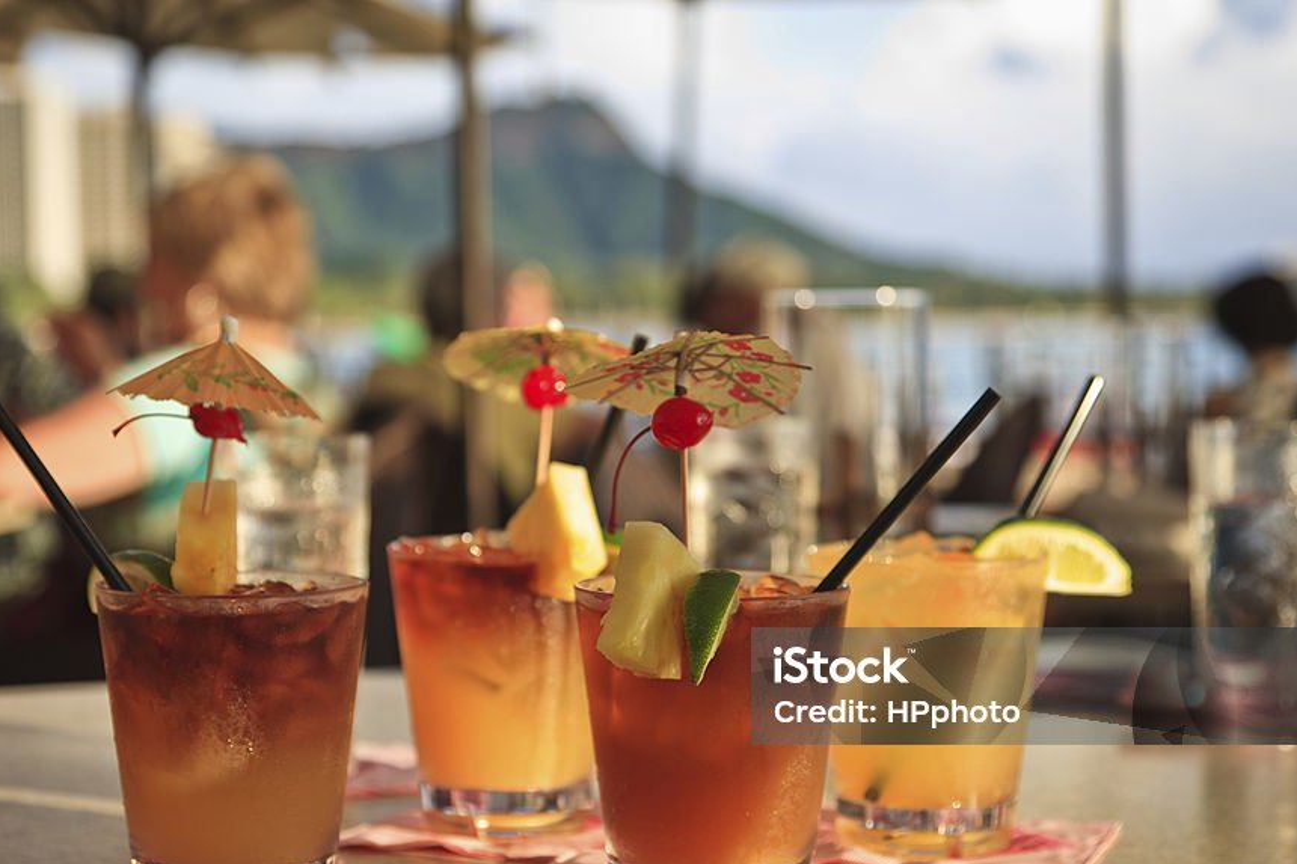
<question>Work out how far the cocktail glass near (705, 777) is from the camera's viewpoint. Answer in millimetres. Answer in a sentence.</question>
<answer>From the lens, the cocktail glass near (705, 777) is about 868 millimetres away.</answer>
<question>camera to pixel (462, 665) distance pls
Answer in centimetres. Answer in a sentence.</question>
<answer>The camera sees pixel (462, 665) at a depth of 102.6 centimetres.</answer>
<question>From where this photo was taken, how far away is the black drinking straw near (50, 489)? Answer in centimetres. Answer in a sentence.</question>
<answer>Relative to the camera, the black drinking straw near (50, 489) sits at a depth of 89.8 centimetres.</answer>
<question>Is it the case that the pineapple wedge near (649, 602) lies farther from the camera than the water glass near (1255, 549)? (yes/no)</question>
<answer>No</answer>
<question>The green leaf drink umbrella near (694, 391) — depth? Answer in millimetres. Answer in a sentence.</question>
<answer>The distance from the camera to the green leaf drink umbrella near (694, 391) is 904 millimetres.</answer>
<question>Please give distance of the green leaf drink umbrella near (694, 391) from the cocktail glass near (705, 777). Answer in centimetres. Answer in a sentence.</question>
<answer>The distance of the green leaf drink umbrella near (694, 391) from the cocktail glass near (705, 777) is about 13.6 centimetres.</answer>
